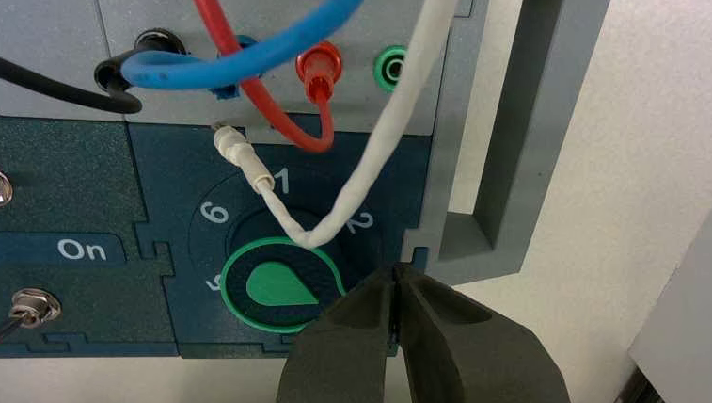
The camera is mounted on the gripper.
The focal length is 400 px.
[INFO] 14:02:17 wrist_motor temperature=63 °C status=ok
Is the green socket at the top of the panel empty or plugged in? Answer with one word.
Empty
How far would I have to move to get from the grey handle at column 517, row 151 to pixel column 543, row 168 in a straight line?
about 0.5 inches
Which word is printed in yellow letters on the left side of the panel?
The word on the left side is "On", but it is printed in white letters, not yellow.
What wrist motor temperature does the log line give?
The log line gives a wrist motor temperature of 63 °C.
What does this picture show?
A dark gripper is near a control panel that has a round numbered dial with a green pointer, coloured cables and a grey handle at the side.
